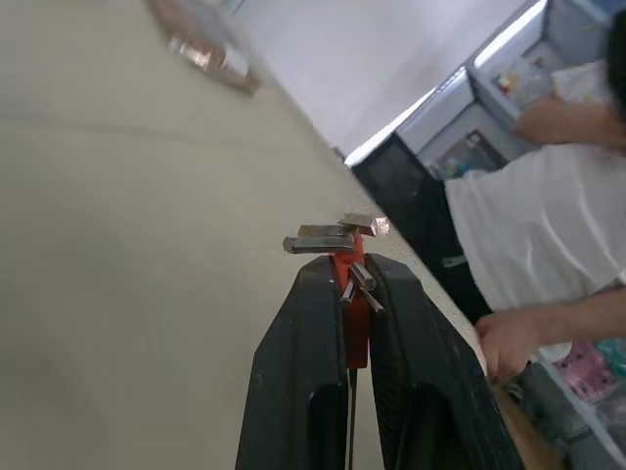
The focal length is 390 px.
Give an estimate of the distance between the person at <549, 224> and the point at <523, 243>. 5.2 centimetres
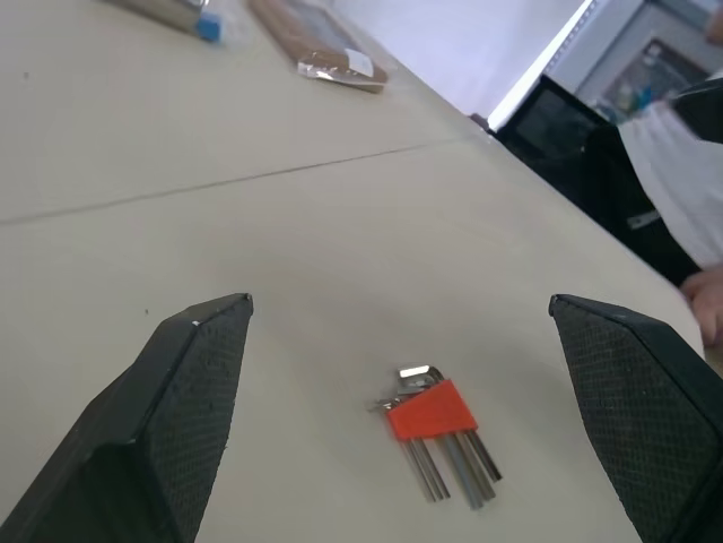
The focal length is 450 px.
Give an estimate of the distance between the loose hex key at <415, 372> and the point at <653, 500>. 17.9 centimetres
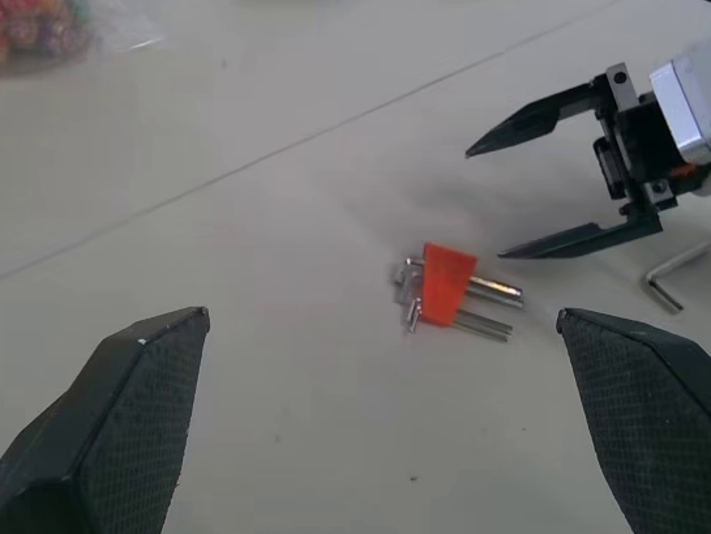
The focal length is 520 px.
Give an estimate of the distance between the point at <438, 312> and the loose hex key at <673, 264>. 15.4 centimetres
